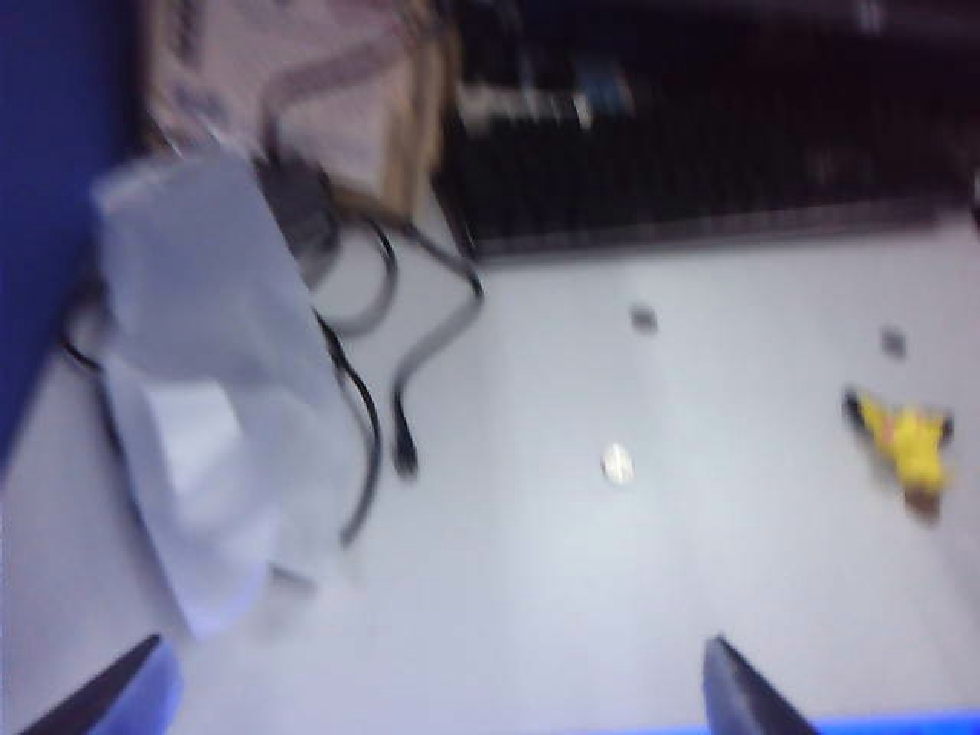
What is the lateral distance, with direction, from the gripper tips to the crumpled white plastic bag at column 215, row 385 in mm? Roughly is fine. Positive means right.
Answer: -141
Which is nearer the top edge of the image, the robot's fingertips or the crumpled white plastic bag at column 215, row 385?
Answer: the crumpled white plastic bag at column 215, row 385
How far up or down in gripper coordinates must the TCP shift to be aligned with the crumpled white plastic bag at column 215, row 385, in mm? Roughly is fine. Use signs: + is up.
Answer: -101
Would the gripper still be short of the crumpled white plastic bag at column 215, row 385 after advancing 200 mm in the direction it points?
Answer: yes
